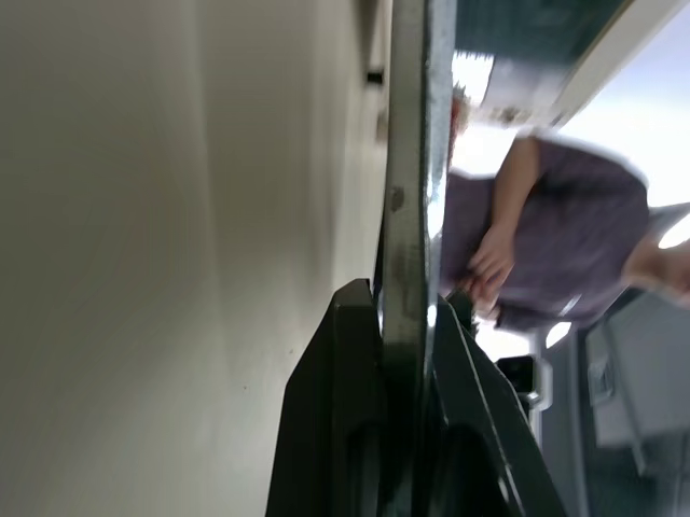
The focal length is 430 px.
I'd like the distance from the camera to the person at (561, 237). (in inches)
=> About 37.8 inches
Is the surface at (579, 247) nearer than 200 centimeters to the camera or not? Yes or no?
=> Yes
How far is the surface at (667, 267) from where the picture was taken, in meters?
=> About 0.951 meters
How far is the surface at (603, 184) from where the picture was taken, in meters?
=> About 0.933 meters
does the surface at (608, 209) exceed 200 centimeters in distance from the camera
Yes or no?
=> No
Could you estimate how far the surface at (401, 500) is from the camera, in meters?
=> About 0.064 meters
